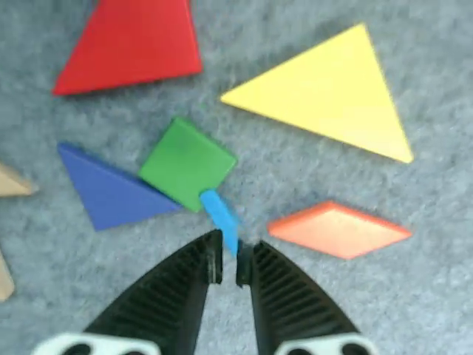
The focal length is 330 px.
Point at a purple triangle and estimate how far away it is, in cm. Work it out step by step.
Position in the image: (117, 199)
Endpoints: (94, 226), (122, 171)
Apparent size = √((122 − 94)² + (226 − 171)²) = 62 px
Actual size ≈ 3.3 cm
Distance = focal length × actual size ÷ apparent size = 330 × 3.3 ÷ 62 = 17.6 cm
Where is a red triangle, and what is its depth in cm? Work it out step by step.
Position in the image: (135, 41)
Endpoints: (74, 49), (193, 29)
Apparent size = √((193 − 74)² + (49 − 29)²) = 121 px
Actual size ≈ 5.2 cm
Distance = focal length × actual size ÷ apparent size = 330 × 5.2 ÷ 121 = 14.2 cm
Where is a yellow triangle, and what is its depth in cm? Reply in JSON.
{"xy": [329, 92], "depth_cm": 15.0}
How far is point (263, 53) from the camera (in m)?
0.153
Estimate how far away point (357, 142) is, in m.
0.157
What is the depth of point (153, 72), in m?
0.146
